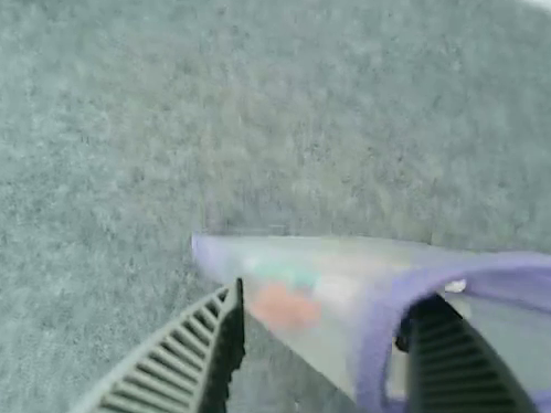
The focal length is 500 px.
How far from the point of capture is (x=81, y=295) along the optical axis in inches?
11.87

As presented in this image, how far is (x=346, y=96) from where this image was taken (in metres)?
0.385

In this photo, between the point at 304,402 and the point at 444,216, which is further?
the point at 444,216

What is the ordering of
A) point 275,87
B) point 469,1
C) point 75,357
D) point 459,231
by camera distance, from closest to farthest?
point 75,357 → point 459,231 → point 275,87 → point 469,1

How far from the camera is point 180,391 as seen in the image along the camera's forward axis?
91 mm

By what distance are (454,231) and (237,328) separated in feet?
0.840

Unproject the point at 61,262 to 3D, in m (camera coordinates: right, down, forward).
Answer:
(-0.131, 0.034, 0.309)

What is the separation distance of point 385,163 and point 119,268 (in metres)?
0.197

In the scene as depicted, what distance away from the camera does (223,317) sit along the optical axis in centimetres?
11.7

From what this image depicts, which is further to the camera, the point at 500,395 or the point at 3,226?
the point at 3,226

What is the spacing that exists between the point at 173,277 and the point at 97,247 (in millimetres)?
51

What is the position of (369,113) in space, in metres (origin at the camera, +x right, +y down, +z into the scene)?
(0.072, -0.071, 0.380)

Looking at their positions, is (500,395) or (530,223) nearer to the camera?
(500,395)

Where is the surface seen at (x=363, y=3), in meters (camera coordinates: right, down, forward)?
(0.075, -0.173, 0.429)

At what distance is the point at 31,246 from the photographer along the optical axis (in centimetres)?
31.1

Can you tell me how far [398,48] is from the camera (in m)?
0.411

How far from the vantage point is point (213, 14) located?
40.6 centimetres

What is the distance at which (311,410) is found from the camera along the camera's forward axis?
0.939 feet

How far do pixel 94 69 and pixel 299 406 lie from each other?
27.5 centimetres

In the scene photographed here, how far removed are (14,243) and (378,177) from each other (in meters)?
0.242

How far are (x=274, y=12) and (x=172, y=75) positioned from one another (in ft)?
0.343

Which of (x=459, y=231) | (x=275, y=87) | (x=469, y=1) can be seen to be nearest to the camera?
(x=459, y=231)

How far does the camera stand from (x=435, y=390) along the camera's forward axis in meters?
0.089
